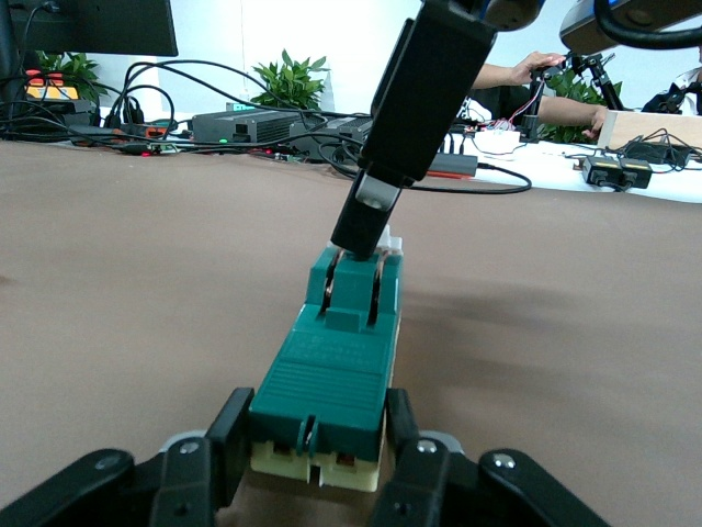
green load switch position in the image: (329, 383)
